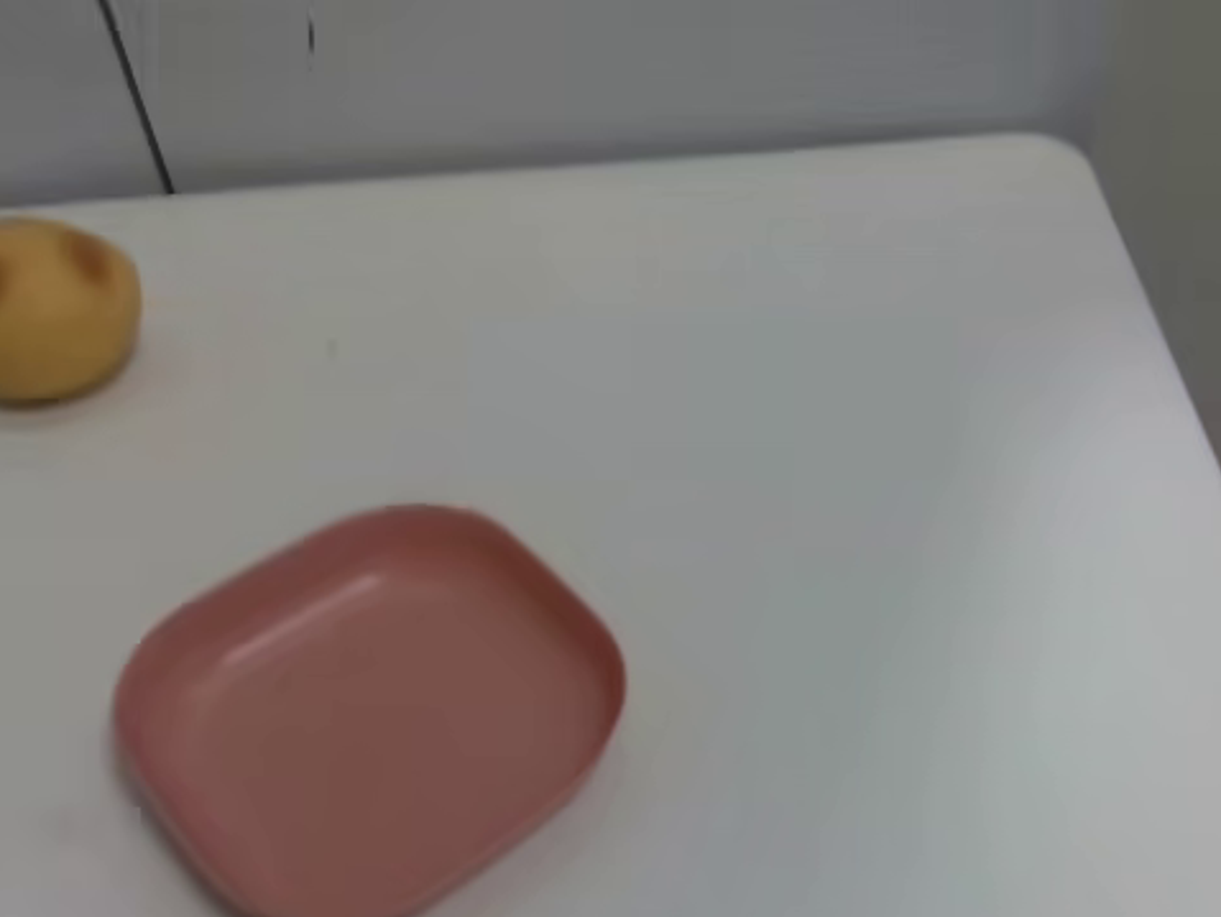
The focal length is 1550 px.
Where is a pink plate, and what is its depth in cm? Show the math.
Location: (361, 716)
Endpoints: (174, 846), (561, 580)
Apparent size = sqrt((561 - 174)^2 + (846 - 580)^2) = 470 px
Actual size: about 13.8 cm
Distance from the camera = focal length * actual size / apparent size = 1550 * 13.8 / 470 = 45.5 cm
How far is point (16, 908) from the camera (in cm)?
43.4
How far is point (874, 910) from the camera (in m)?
0.436
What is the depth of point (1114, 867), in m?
0.446
